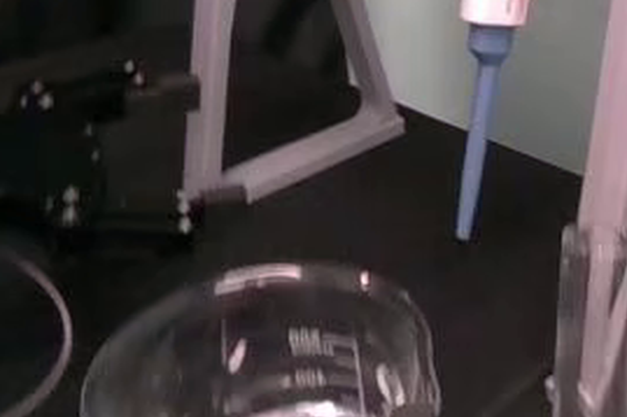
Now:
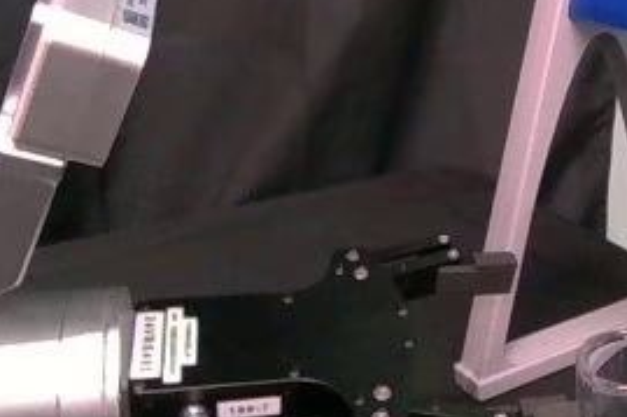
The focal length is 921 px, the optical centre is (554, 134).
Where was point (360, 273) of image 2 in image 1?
[45, 102]
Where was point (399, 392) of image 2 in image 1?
[89, 196]
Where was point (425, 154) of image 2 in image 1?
[150, 14]
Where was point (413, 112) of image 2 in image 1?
out of view
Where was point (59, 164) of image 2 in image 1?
out of view
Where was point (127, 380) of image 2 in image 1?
out of view
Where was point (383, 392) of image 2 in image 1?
[70, 195]
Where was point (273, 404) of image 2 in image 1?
out of view
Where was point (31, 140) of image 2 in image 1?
out of view
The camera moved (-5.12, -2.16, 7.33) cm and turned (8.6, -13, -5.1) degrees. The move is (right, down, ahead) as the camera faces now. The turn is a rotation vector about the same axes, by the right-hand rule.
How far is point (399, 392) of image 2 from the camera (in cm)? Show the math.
In image 1: (89, 196)
Lens distortion: small
Without the rotation = (89, 196) rotated by (-8.6, 13, 5.1) degrees = (313, 296)
Parallax in y = 296 - 392 = -96 px
Pixels from centre = 296 - 134 = 162 px
Depth = (focal length × move down - pixels from centre × move ahead) / parallax = (921 × (-2.16) - 162 × 7.33) / (-96) = (-1989.36 - 1187.46) / (-96) = -3176.82 / (-96) = 33.1 cm
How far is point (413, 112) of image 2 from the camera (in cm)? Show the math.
In image 1: out of view, so can't triangulate
Depth by eye ≈ 87.3 cm
